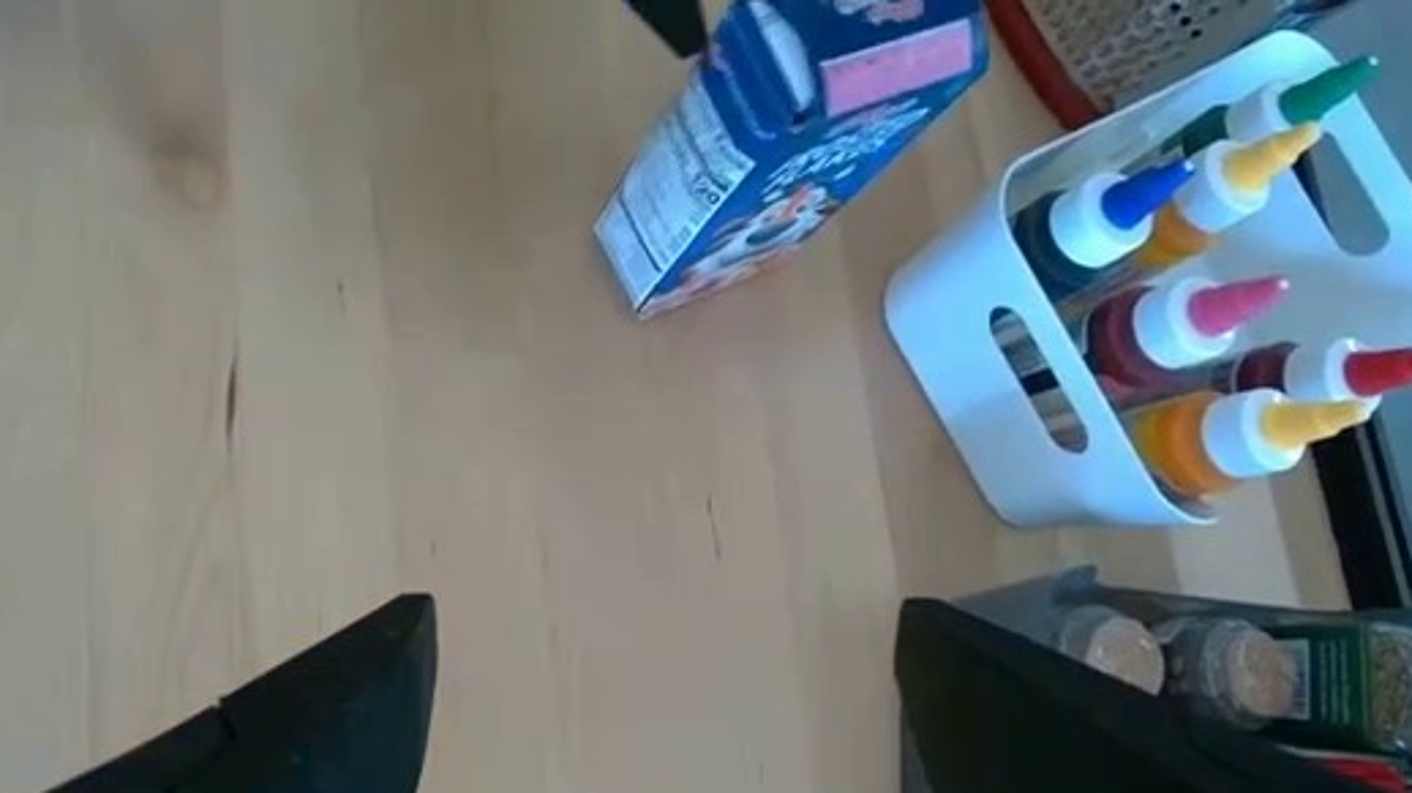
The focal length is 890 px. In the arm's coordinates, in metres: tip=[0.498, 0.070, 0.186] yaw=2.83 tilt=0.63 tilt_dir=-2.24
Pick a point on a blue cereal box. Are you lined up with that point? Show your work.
Blue cereal box: at (824, 80)
Where the gripper would land if lowered straight down: (477, 670)
Offset right in the picture ≈ 0.065 m
Offset up in the picture ≈ 0.142 m
Picture right, in the arm's axes = (cos(yaw), sin(yaw)) = (cos(2.83), sin(2.83)) = (-0.952, 0.307)
Picture up, in the arm's axes = (-sin(yaw), cos(yaw)) = (-0.307, -0.952)
Move = offset right * picture right + offset up * picture up = 0.065 * (-0.952, 0.307) + 0.142 * (-0.307, -0.952) = (-0.105, -0.115) m
New position = tip + move = (0.498, 0.070) + (-0.105, -0.115) = (0.393, -0.045) m
Distance to move = sqrt((-0.105)^2 + (-0.115)^2) = 0.156 m
Lined up (within 0.02 m)? 0.156 >= 0.02, so no
